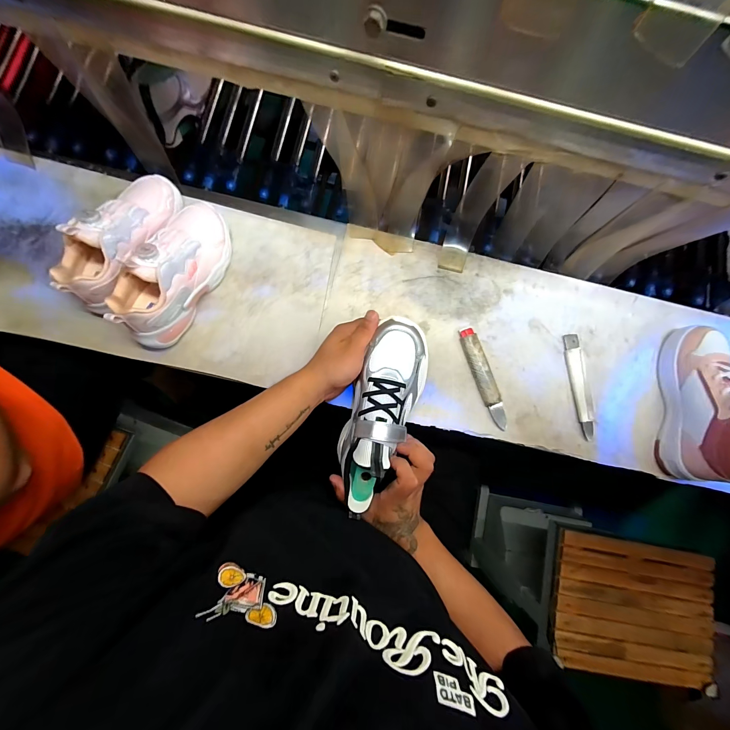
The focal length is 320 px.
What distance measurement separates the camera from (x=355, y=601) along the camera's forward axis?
255 millimetres

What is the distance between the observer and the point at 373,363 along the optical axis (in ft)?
1.359

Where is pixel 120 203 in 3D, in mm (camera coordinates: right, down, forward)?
(-345, -227, 447)

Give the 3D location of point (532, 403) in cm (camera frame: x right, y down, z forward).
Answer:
(26.7, 6.2, 50.4)

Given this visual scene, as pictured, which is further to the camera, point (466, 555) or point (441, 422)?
point (466, 555)

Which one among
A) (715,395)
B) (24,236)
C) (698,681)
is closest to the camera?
(715,395)

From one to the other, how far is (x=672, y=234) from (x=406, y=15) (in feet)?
1.712

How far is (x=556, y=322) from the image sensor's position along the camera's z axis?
20.74 inches

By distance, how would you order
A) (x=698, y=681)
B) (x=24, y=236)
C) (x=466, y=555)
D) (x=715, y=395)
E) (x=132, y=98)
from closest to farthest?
(x=132, y=98) → (x=715, y=395) → (x=24, y=236) → (x=698, y=681) → (x=466, y=555)

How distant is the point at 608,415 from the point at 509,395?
0.164m

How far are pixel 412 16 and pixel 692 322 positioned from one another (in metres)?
0.679

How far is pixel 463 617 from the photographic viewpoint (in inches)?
15.38

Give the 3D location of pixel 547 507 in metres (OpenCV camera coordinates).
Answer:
(0.675, 0.529, 1.174)

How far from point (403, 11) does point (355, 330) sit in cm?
52.8

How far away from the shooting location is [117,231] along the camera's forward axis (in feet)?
1.399

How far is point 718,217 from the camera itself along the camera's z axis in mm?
380

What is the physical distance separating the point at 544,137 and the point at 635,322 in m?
0.375

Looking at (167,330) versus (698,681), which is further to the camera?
(698,681)

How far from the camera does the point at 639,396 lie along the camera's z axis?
0.513m

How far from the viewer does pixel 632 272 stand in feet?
1.957

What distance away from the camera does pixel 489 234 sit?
56.7cm

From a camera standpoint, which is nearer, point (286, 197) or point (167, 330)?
point (167, 330)

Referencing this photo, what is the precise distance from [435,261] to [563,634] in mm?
838
